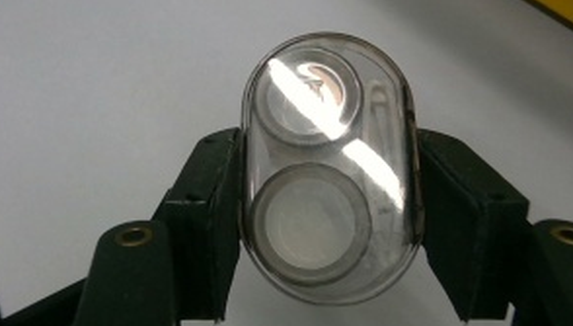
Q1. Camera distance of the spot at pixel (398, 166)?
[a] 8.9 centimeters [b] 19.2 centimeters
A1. [a] 8.9 centimeters

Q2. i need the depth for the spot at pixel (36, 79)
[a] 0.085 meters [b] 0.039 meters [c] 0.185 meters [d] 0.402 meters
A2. [c] 0.185 meters

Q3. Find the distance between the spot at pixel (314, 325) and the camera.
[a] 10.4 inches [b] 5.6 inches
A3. [b] 5.6 inches

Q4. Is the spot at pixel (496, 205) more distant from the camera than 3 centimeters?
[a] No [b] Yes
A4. [b] Yes

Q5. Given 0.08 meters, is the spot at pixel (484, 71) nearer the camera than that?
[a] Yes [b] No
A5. [b] No

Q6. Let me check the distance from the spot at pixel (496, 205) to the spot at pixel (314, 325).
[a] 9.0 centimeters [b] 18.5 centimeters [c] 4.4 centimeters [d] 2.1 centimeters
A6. [a] 9.0 centimeters

